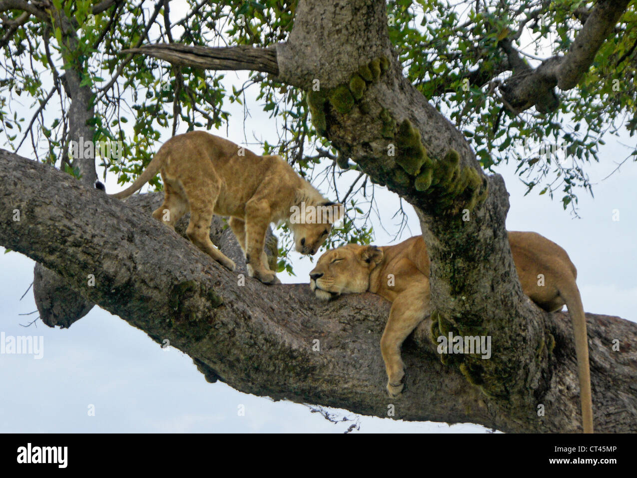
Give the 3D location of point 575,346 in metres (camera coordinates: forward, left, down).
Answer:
(4.06, -1.70, 0.71)

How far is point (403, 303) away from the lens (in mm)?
4248

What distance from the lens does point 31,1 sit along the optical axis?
5.58 meters

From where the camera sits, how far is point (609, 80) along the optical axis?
6.52 m

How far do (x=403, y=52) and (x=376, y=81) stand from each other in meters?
3.37

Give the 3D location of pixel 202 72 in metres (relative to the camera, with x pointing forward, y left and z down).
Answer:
(6.41, 1.22, -1.74)

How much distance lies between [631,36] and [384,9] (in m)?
4.45

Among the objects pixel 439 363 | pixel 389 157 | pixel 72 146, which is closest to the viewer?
pixel 389 157

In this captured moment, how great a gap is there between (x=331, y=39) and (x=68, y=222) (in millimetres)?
1675

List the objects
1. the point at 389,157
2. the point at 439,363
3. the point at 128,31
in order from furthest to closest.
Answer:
the point at 128,31, the point at 439,363, the point at 389,157

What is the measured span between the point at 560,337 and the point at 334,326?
1561 millimetres

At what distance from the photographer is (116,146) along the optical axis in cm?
645

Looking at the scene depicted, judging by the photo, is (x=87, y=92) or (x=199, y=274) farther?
(x=87, y=92)

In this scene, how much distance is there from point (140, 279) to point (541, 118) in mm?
4557

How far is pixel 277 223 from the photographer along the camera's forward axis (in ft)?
20.0

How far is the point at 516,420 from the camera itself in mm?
4039

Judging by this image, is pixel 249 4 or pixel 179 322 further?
pixel 249 4

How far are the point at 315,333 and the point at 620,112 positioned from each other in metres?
4.85

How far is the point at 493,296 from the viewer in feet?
11.6

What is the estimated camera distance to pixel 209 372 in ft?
13.9

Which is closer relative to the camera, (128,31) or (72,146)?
(72,146)

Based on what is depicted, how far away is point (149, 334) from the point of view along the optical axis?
12.4 feet
